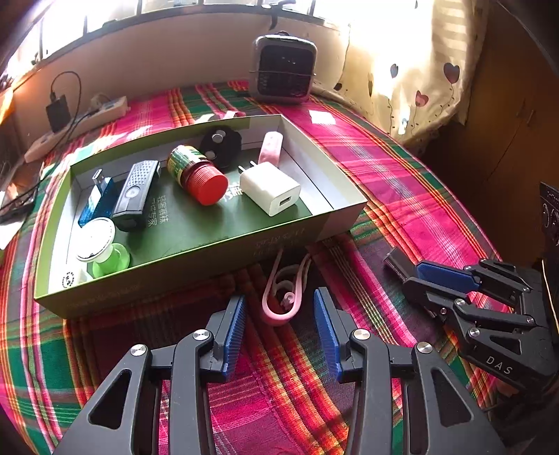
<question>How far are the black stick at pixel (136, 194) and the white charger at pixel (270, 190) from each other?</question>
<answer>4.0 inches</answer>
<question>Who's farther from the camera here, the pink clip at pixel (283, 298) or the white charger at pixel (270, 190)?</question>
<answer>the white charger</answer>
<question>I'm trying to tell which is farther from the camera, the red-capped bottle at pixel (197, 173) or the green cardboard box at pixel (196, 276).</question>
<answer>the red-capped bottle</answer>
